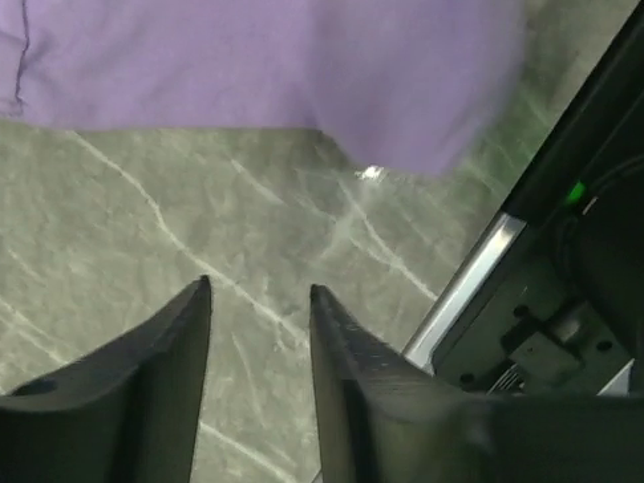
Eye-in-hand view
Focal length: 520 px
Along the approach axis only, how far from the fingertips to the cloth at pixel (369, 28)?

About 8.5 centimeters.

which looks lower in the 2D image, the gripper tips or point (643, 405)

Point (643, 405).

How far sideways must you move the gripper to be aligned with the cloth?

3.5 centimeters right.

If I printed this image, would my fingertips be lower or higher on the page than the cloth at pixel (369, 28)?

Lower.

